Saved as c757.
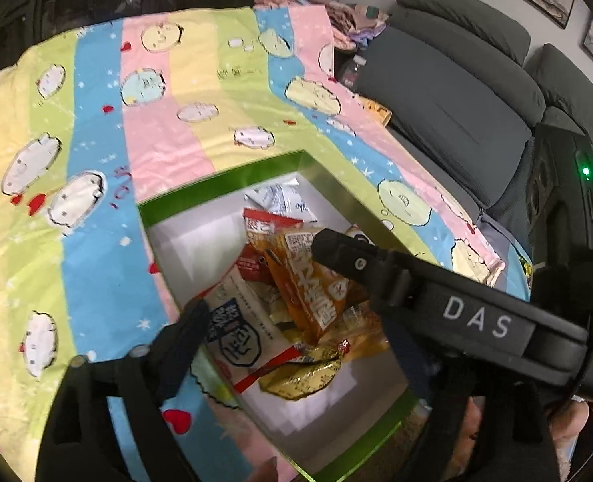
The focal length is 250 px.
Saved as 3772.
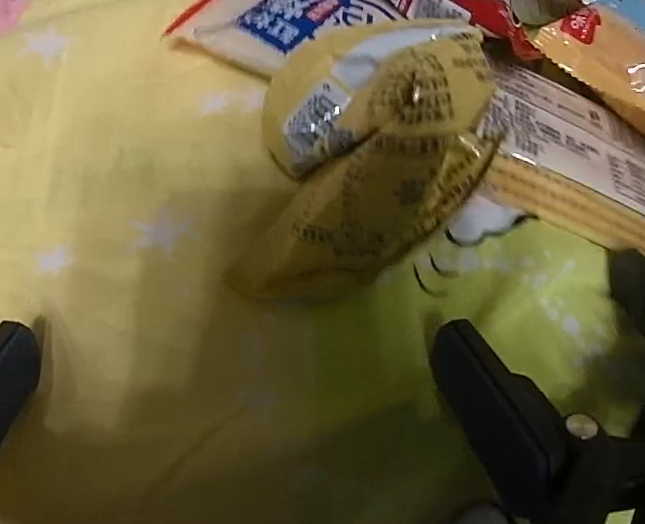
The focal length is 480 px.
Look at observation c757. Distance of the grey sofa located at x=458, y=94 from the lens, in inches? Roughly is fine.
About 21 inches.

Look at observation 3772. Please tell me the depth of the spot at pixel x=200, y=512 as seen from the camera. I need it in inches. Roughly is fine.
About 3 inches.

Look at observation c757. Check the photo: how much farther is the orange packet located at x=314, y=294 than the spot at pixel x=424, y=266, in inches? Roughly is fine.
About 5 inches.

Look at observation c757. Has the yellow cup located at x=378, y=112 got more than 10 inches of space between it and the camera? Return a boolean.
True

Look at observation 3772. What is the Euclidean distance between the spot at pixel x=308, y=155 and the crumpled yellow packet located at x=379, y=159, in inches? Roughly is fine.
About 1 inch.

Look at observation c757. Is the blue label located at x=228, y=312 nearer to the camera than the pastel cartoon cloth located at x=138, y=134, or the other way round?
The blue label.

